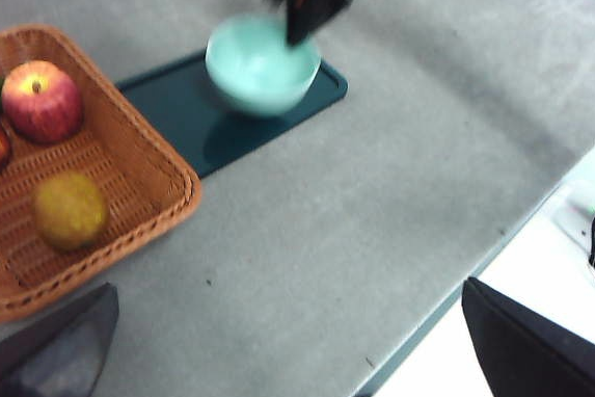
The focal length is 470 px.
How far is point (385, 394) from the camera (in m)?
0.400
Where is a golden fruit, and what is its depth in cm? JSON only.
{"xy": [72, 209], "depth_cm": 39.1}
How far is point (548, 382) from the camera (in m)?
0.087
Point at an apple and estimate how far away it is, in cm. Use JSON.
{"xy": [42, 102], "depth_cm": 42.9}
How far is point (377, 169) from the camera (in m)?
0.542
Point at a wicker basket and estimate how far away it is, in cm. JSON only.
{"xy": [151, 143], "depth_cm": 43.3}
